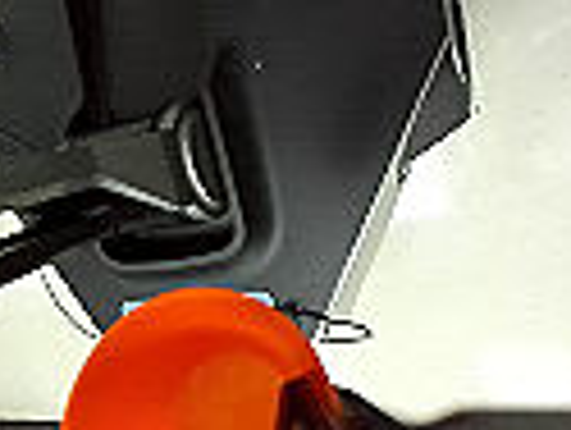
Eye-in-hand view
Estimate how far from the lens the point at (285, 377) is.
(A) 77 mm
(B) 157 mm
B
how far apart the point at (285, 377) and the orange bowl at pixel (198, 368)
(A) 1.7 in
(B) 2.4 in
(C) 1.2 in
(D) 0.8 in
A
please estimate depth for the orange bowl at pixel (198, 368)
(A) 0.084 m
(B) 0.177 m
B
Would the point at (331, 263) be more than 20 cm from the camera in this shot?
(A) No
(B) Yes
B
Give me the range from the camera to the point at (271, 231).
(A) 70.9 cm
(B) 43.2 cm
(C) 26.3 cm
B
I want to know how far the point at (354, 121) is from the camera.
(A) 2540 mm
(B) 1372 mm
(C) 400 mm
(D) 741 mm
C
